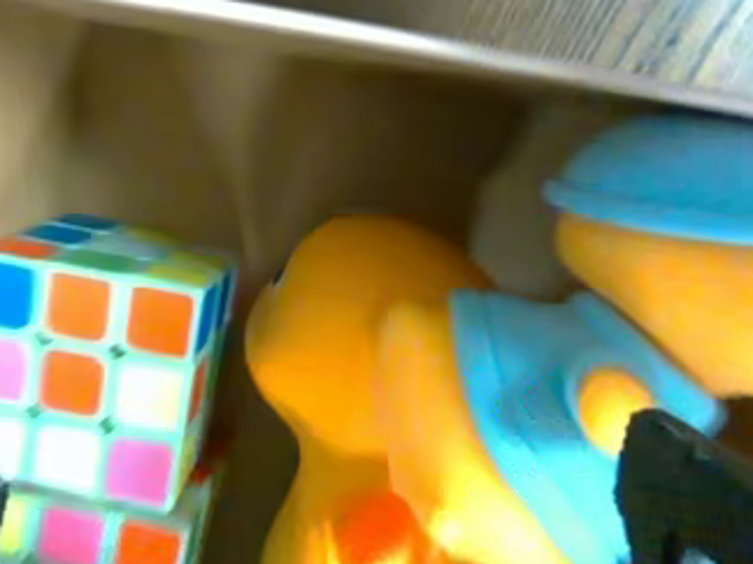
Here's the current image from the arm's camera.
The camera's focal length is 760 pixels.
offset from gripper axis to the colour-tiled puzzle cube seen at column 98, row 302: Left: 5.0 cm, down: 2.9 cm.
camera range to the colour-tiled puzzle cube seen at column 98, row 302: 17.6 cm.
